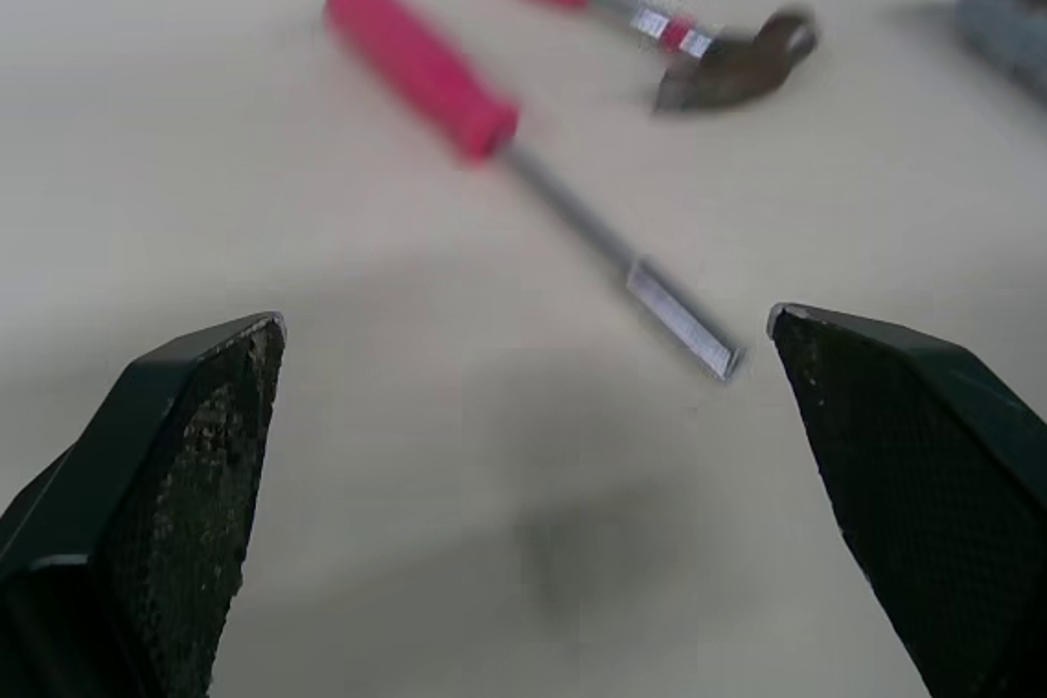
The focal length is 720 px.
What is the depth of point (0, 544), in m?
0.057
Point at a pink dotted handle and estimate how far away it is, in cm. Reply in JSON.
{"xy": [374, 19], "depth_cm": 21.0}
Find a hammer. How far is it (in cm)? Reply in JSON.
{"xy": [722, 70], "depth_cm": 21.9}
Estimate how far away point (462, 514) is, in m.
0.122
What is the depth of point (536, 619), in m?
0.114
